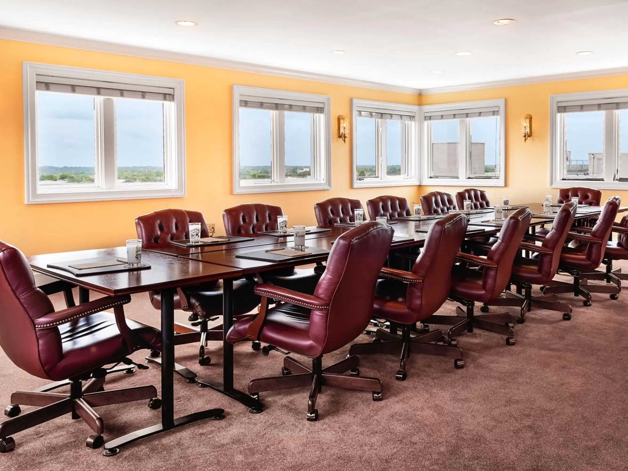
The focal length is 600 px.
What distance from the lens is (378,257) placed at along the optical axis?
287 centimetres

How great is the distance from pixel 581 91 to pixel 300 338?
730 cm

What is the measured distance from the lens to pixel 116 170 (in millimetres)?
6457

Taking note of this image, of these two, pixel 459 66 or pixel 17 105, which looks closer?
pixel 17 105

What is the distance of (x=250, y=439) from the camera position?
261 centimetres

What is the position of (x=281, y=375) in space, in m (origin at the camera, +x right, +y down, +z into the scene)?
(-0.18, 0.79, 3.35)

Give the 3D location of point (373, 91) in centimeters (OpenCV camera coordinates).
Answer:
(93, -223, 925)

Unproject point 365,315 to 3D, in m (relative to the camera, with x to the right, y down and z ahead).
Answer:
(0.26, 0.40, 2.99)

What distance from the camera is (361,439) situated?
261 centimetres

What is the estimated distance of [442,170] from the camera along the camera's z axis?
33.2 ft

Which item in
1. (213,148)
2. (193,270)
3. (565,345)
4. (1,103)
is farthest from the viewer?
(213,148)

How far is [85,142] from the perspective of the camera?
6.26 m

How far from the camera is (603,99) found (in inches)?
327

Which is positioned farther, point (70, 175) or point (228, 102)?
point (228, 102)

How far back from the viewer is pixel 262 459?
7.97 feet

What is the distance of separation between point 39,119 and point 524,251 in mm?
5333

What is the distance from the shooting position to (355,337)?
2971 mm

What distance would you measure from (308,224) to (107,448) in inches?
243

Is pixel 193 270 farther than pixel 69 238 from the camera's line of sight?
No

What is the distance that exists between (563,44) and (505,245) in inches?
146

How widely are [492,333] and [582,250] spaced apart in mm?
1658

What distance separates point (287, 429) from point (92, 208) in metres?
4.25

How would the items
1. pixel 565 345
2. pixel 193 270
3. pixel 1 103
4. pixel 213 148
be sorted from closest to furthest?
pixel 193 270
pixel 565 345
pixel 1 103
pixel 213 148
